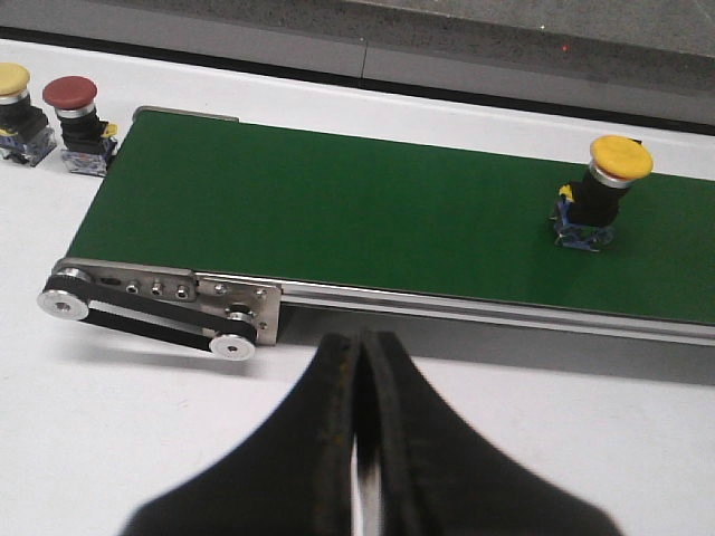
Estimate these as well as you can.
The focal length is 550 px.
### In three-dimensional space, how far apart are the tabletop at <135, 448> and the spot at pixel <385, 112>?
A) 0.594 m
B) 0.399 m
B) 0.399 m

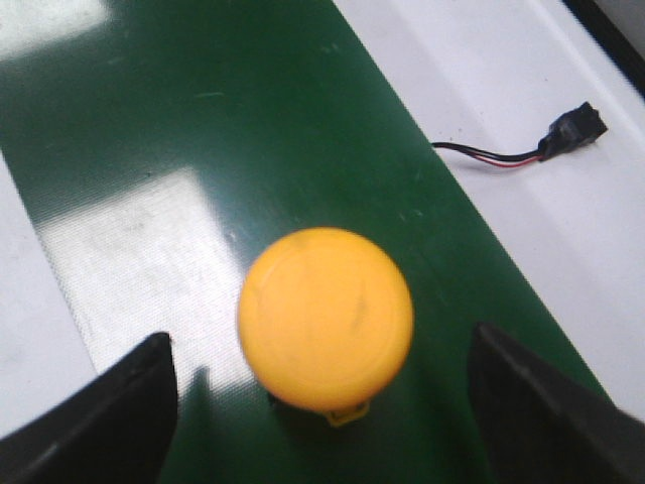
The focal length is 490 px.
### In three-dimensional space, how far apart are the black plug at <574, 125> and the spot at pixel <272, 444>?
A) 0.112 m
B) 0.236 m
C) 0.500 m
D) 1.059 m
B) 0.236 m

